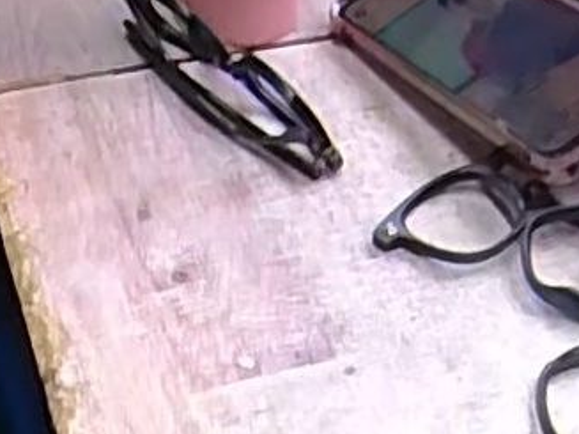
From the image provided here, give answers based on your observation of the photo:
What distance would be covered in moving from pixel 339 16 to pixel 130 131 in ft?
0.432

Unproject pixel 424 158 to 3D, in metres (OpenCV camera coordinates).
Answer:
(0.060, -0.026, 0.505)

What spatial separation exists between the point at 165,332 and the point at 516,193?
0.167 m

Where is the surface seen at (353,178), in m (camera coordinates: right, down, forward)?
(0.028, -0.017, 0.496)

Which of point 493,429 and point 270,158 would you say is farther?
point 270,158

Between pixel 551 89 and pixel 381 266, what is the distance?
0.112m

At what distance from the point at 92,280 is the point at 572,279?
19.3cm

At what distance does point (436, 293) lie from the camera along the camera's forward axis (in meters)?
0.453

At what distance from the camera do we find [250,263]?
45.5cm

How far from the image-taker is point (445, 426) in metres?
0.407

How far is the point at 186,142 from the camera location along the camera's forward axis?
0.499 metres

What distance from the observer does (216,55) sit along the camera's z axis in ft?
1.706

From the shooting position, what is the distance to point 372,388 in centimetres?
41.6

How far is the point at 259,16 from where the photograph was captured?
57.3 cm

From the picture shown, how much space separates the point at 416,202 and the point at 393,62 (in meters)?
0.086

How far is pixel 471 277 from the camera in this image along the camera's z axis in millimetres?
461

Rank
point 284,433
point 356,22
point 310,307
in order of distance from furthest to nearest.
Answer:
1. point 356,22
2. point 310,307
3. point 284,433

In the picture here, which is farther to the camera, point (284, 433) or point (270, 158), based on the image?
point (270, 158)

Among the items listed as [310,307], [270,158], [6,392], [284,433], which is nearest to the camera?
[284,433]

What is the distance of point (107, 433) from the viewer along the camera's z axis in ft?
1.267

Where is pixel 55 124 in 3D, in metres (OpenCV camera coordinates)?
(-0.105, -0.041, 0.493)

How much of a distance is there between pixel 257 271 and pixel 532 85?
0.496ft

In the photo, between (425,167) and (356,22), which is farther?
(356,22)
